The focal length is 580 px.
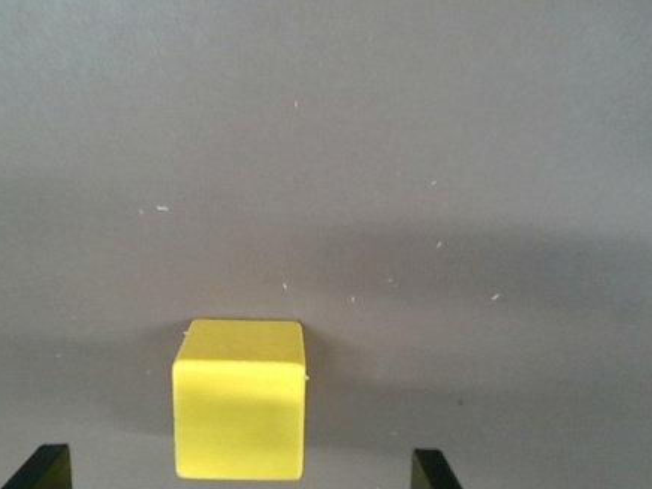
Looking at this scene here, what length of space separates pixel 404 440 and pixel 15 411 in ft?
0.61

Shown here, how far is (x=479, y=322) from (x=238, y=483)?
0.453ft

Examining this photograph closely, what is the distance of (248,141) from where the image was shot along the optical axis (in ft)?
0.79

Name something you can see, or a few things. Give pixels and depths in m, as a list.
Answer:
- block (238, 401): 0.214 m

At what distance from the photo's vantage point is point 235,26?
0.760ft

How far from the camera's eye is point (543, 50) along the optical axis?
24.0 cm

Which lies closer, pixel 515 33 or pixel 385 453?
pixel 515 33

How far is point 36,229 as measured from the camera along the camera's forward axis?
0.24 metres

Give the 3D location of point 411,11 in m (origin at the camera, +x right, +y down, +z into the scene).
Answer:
(0.034, -0.093, 0.234)

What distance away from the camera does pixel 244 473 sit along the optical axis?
22.0 cm

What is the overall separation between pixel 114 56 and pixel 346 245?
0.12 m

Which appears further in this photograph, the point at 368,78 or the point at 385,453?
the point at 385,453

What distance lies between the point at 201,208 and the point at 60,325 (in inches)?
3.37

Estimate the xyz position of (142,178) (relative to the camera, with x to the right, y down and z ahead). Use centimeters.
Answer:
(-7.8, -2.8, 24.3)

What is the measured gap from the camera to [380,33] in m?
0.23

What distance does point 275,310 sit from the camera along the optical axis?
0.26m

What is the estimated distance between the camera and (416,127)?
24.4 centimetres

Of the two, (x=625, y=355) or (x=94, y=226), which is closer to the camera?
(x=94, y=226)
